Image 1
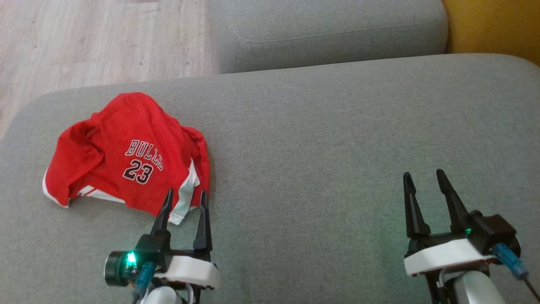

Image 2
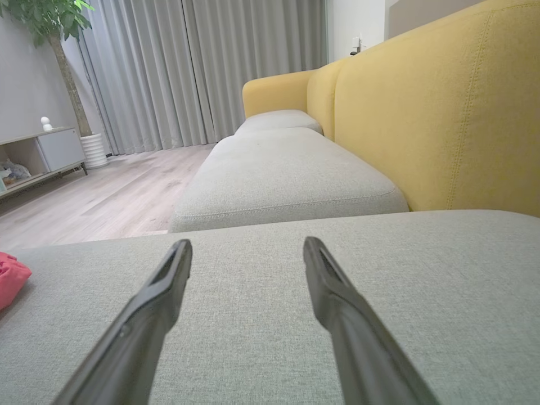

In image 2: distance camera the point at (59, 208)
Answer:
1.83 metres.
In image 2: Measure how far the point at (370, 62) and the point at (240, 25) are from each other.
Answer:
2.81 metres.
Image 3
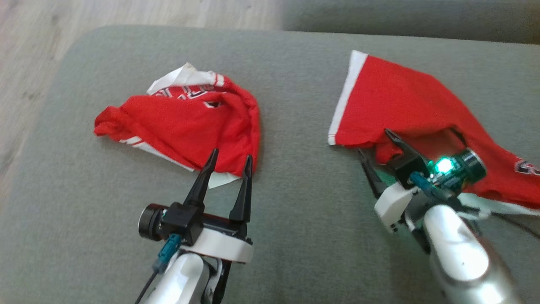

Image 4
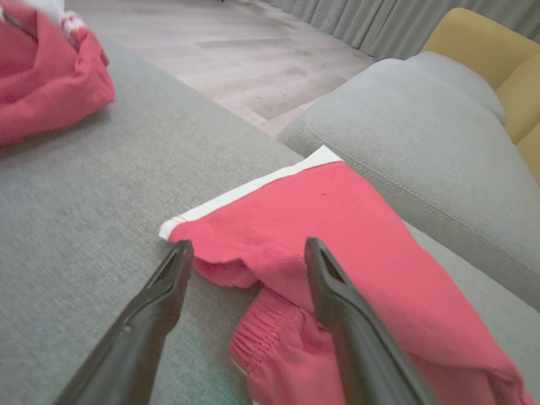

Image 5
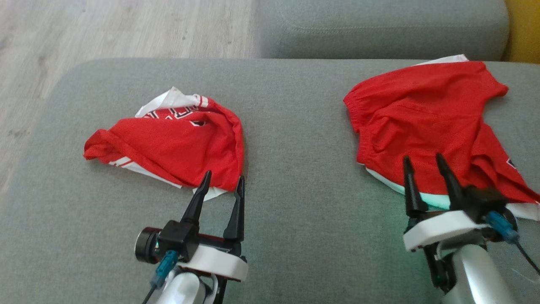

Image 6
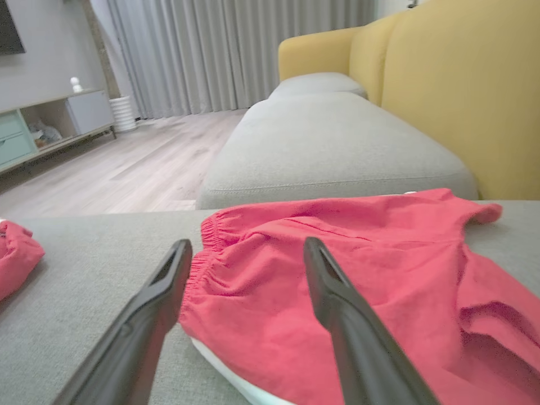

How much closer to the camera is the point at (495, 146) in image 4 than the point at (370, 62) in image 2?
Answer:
0.28 metres.
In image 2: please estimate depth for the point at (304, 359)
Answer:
0.20 metres.
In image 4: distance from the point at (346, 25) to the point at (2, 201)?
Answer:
3.67 metres.
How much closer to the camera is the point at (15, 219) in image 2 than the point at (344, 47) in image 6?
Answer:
0.71 metres.
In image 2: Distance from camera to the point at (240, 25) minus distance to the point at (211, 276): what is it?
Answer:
2.94 metres.
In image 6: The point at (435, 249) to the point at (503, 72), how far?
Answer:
0.47 metres.
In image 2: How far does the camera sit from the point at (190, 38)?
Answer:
3.28 metres.
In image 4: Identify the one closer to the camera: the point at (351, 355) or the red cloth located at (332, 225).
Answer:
The point at (351, 355).
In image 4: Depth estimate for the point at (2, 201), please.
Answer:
0.14 metres.
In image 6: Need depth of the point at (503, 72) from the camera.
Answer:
0.52 metres.
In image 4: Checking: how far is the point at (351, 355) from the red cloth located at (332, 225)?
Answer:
0.11 metres.
